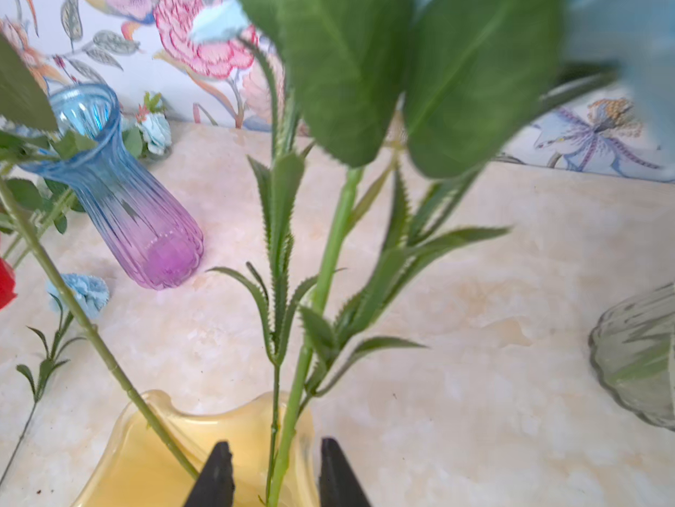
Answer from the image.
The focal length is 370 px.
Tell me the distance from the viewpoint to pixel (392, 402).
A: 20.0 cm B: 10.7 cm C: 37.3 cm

C: 37.3 cm

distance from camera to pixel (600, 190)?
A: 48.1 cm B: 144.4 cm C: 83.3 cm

A: 48.1 cm

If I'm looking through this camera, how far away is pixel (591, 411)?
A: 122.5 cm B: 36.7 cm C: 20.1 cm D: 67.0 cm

B: 36.7 cm

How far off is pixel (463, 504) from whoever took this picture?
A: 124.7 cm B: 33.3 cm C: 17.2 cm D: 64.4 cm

B: 33.3 cm

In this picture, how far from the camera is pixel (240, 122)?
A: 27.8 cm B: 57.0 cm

B: 57.0 cm

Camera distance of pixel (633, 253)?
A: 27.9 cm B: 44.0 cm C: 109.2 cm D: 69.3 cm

B: 44.0 cm

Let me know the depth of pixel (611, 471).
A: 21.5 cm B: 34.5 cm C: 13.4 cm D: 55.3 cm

B: 34.5 cm

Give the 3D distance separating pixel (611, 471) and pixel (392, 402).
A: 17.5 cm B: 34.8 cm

A: 17.5 cm

